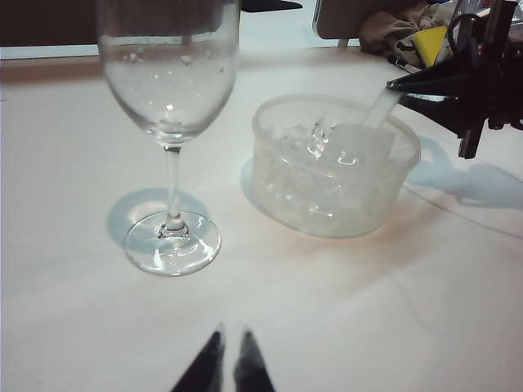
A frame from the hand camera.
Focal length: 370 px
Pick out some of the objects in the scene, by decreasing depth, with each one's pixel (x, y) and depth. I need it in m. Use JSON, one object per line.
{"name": "clear plastic bowl", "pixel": [316, 171], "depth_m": 0.291}
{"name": "clear wine glass", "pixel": [170, 65], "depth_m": 0.193}

